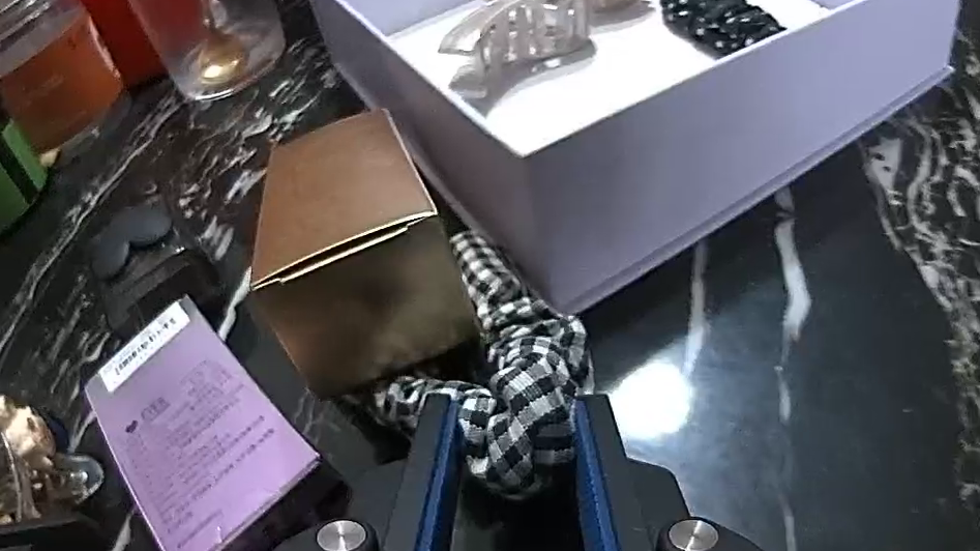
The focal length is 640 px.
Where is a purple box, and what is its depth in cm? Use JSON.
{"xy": [221, 479], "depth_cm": 13.8}
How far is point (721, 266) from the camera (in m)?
0.178
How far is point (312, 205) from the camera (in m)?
0.146
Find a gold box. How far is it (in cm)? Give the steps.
Pixel: (360, 291)
Edge pixels: (250, 294), (439, 217)
Size in pixels = √((439 - 250)² + (294 - 217)²) = 204 px
True size ≈ 4.3 cm
Distance = focal length · true size / size in pixels = 640 · 4.3 / 204 = 13.5 cm
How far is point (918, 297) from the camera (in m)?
0.155
